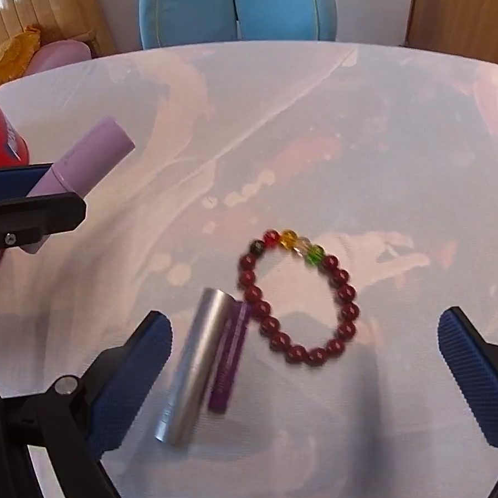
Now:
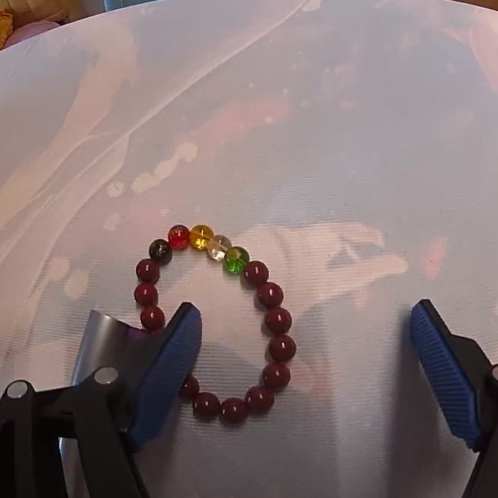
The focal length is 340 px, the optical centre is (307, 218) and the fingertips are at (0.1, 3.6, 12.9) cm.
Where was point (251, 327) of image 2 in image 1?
[326, 299]
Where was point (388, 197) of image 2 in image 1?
[415, 215]
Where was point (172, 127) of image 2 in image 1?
[251, 157]
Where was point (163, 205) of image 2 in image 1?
[252, 216]
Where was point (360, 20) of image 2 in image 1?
[389, 77]
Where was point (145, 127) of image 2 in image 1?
[228, 156]
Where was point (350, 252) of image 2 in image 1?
[391, 251]
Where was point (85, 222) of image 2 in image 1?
[184, 227]
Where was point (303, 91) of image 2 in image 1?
[351, 135]
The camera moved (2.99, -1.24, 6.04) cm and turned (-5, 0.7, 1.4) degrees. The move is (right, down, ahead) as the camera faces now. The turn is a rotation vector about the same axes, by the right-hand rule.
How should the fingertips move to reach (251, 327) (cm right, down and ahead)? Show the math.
In image 1: (326, 299)
Lens distortion: small
Without the rotation = (326, 299) rotated by (5, -0.7, -1.4) degrees = (323, 268)
Disparity in x = 323 − 251 = 72 px
Pixels from centre = 323 − 307 = 16 px
Depth = (focal length × move right − pixels from centre × move ahead) / disparity = (340 × 2.99 − 16 × 6.04) / 72 = (1016.6 − 96.64) / 72 = 919.96 / 72 = 12.8 cm
Right of the camera ≈ -2.2 cm
Down from the camera ≈ 4.3 cm
From the fingertips = (right, down, depth) − fingertips = (-2.2, 4.3, 12.8) − (0.1, 3.6, 12.9) = (-2.3, 0.7, -0.1) cm
Would closing now pinch that exact spot? maybe
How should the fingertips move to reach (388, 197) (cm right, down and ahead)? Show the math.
In image 1: (415, 215)
Lens distortion: too large to triangulate
Depth ≈ 14.6 cm
Right of the camera = (x − centre x) × depth / focal length = (388 − 307) × 14.6 / 340 = 3.5 cm
Down from the camera = (y − centre y) × depth / focal length = (197 − 218) × 14.6 / 340 = -0.9 cm
From the fingertips = (right, down, depth) − fingertips = (3.5, -0.9, 14.6) − (0.1, 3.6, 12.9) = (3.4, -4.5, 1.7) cm
Would closing now pinch that exact spot? no
